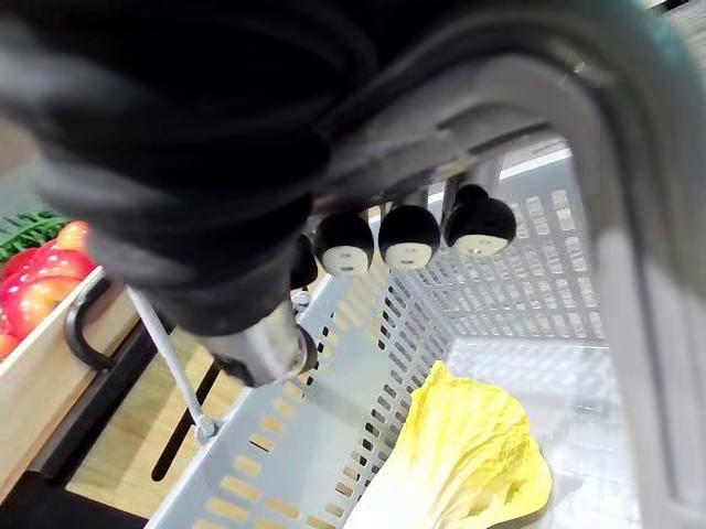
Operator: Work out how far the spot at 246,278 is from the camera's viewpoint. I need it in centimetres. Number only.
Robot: 6.3
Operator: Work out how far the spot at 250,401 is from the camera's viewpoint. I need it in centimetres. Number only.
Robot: 20.5
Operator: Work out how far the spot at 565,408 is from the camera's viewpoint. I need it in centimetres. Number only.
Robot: 26.9
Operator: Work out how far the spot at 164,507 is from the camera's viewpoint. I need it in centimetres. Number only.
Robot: 17.3
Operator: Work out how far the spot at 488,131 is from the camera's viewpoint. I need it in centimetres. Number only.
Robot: 6.5
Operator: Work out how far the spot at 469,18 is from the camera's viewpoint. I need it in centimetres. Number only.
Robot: 4.7
